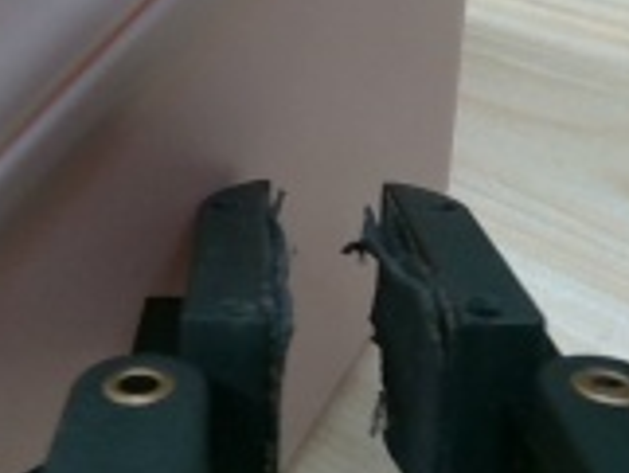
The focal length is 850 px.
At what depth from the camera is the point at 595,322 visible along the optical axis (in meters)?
0.196

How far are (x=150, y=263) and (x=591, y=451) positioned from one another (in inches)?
2.00

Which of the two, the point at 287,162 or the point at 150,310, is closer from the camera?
the point at 150,310

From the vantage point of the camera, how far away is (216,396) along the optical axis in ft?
0.255

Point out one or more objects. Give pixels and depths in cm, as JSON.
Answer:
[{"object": "pink wall", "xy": [287, 64], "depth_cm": 10.5}]

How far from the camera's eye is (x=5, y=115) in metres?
0.070

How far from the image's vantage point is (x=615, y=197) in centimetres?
21.6

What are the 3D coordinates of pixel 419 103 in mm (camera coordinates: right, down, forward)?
(20, -26, 168)

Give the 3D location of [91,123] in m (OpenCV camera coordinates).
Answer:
(-0.021, -0.011, 0.078)

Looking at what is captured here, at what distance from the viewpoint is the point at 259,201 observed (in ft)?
0.334

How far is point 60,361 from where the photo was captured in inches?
3.53

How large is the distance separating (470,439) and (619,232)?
0.472 ft

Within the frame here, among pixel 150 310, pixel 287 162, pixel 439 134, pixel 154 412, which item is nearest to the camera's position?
pixel 154 412

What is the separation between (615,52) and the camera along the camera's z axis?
0.246m

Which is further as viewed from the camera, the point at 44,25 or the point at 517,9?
the point at 517,9

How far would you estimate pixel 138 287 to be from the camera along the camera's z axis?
9.5cm

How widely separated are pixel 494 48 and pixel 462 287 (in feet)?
0.601

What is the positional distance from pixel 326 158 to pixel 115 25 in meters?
0.064
